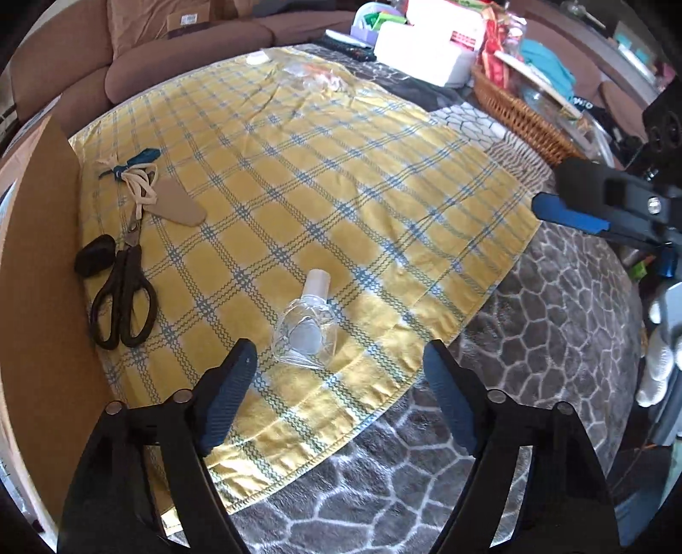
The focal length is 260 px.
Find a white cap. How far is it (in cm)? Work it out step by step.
Location: (318, 279)
Endpoints: (314, 296), (319, 269)
Size in the image = sqrt((319 - 314)^2 + (296 - 269)^2) = 27 px
Actual size: about 1.7 cm
Distance = focal length * actual size / size in the image = 260 * 1.7 / 27 = 16.4 cm
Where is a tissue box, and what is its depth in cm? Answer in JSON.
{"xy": [429, 58], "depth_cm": 31.8}
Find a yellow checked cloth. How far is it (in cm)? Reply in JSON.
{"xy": [354, 185], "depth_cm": 20.3}
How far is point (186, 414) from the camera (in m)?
0.063
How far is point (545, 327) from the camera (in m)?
0.165
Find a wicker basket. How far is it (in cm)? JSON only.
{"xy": [510, 110], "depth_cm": 26.5}
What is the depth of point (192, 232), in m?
0.165
